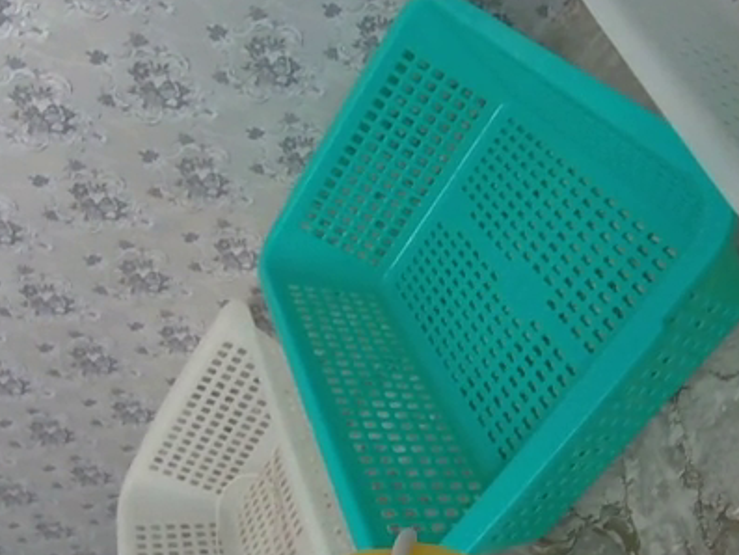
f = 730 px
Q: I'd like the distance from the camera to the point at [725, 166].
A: 27.4cm from the camera.
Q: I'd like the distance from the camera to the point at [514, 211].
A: 52.5cm from the camera.
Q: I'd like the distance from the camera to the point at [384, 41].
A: 55.0cm from the camera.
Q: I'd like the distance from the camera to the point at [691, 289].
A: 27.7cm from the camera.
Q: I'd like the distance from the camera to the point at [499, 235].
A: 53.0cm from the camera.
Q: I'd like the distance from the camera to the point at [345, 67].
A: 58.2cm from the camera.
